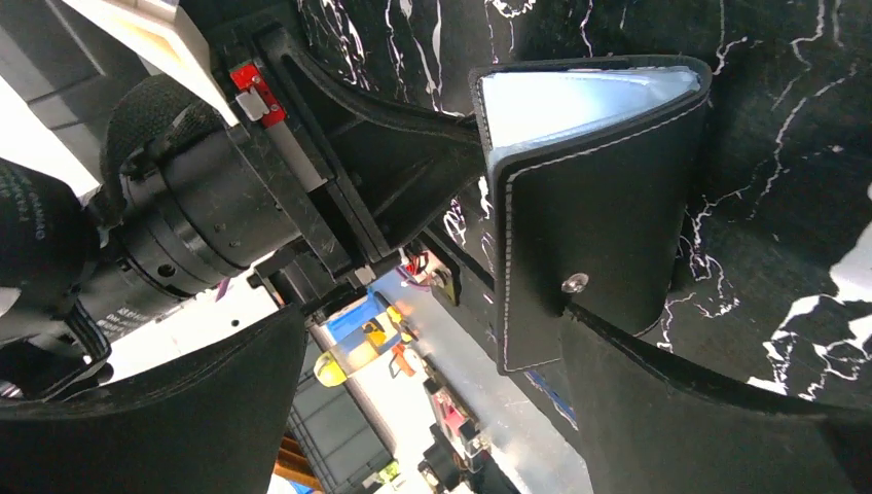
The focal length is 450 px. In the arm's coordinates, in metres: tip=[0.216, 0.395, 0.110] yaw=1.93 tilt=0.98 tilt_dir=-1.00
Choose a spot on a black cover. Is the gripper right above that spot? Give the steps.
Black cover: at (588, 190)
Where the gripper would land: (622, 183)
Offset right in the image: about 0.011 m, after correcting for the viewing angle (in raw pixels, the point is left of the landing spot)
Offset up in the image: about 0.045 m
Image right, in the arm's axes = (cos(yaw), sin(yaw)) = (cos(1.93), sin(1.93)) = (-0.352, 0.936)
Image up, in the arm's axes = (-sin(yaw), cos(yaw)) = (-0.936, -0.352)
Move = offset right * image right + offset up * image up = 0.011 * (-0.352, 0.936) + 0.045 * (-0.936, -0.352) = (-0.046, -0.006) m
Target = tip + move = (0.216, 0.395) + (-0.046, -0.006) = (0.170, 0.389) m
Length of the move = sqrt((-0.046)^2 + (-0.006)^2) = 0.046 m
Lined up (within 0.02 m)? 0.046 >= 0.02, so no
